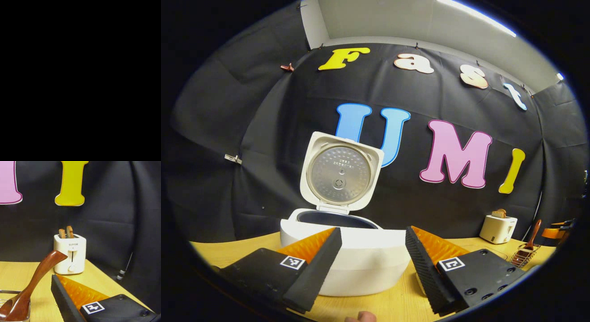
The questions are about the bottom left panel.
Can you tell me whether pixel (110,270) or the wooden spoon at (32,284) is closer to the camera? The nearer one is the wooden spoon at (32,284).
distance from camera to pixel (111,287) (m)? That's 0.430 metres.
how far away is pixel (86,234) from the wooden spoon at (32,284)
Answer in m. Estimated: 0.501 metres.
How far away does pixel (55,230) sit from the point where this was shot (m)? Roughly 0.626 metres from the viewpoint.
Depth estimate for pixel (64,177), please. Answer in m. Looks like 0.525 metres.
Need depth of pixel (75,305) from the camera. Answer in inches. Around 3.7 inches.
